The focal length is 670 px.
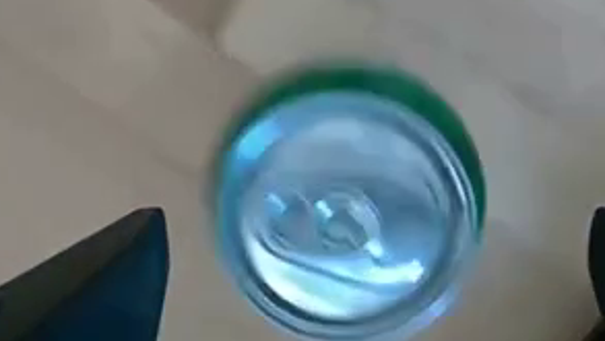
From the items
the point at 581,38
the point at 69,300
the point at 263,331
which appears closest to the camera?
the point at 69,300

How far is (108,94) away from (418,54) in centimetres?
12.3

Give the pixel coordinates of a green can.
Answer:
[349,224]

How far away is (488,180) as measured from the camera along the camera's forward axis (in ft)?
0.841

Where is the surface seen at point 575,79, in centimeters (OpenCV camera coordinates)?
(10.2, -3.4, 24.5)

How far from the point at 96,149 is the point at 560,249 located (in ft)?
0.615

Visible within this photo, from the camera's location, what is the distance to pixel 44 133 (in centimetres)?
27.6

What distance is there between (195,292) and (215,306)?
10 mm

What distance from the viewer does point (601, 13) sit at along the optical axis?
239 mm

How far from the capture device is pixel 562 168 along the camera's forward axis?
0.252 m

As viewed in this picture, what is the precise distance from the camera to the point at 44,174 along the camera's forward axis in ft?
0.915

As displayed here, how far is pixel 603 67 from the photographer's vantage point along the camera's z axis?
24.3cm

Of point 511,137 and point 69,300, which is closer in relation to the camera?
point 69,300

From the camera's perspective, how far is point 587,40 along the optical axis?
24.2 centimetres

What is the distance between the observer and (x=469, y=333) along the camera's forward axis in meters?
0.268

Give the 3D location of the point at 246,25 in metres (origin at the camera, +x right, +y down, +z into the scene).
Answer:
(-0.021, -0.056, 0.257)

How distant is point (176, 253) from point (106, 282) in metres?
0.197
